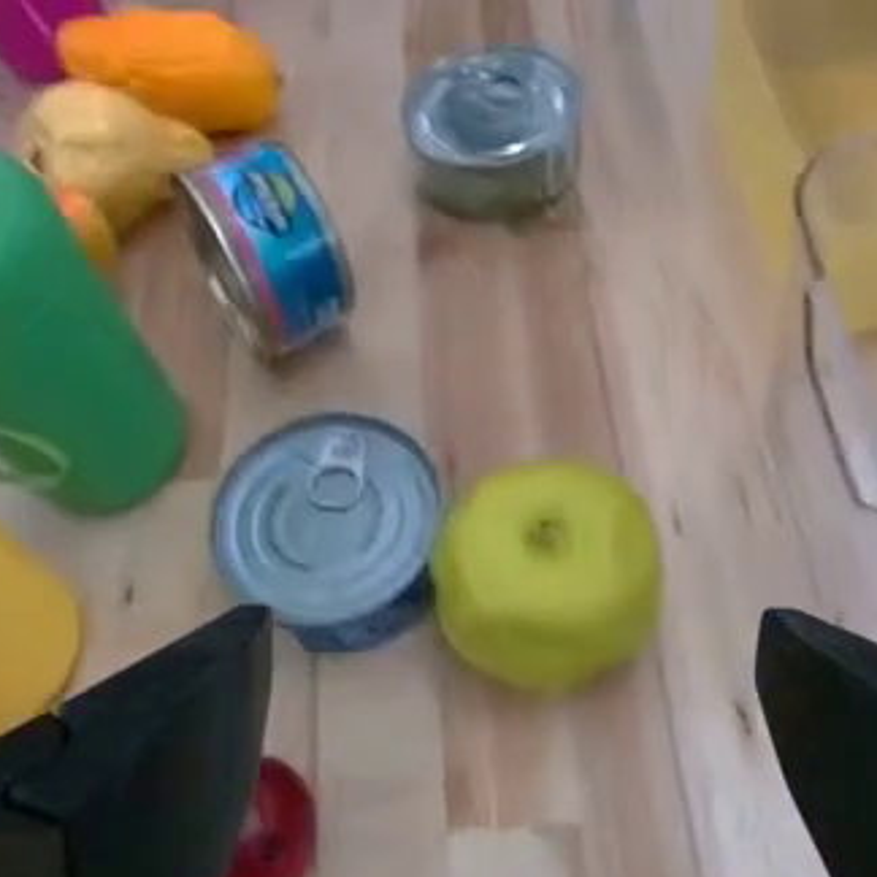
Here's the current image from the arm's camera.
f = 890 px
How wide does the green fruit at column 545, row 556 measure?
2.7 inches.
